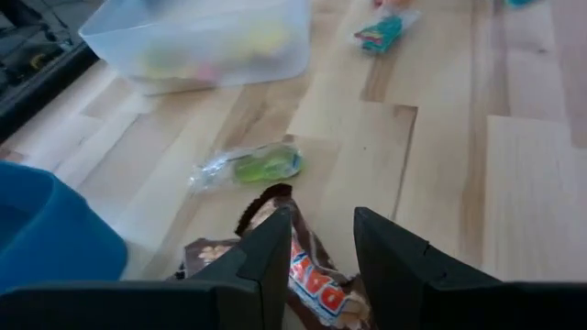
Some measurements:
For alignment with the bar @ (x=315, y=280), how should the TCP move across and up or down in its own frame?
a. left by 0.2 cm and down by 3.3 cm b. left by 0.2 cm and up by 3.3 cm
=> a
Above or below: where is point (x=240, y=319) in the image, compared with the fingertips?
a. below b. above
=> a
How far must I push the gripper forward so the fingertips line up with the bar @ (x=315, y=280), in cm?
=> 0.6 cm
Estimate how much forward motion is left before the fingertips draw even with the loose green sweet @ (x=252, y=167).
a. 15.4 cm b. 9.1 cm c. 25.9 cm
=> b
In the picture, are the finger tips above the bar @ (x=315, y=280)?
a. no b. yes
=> b
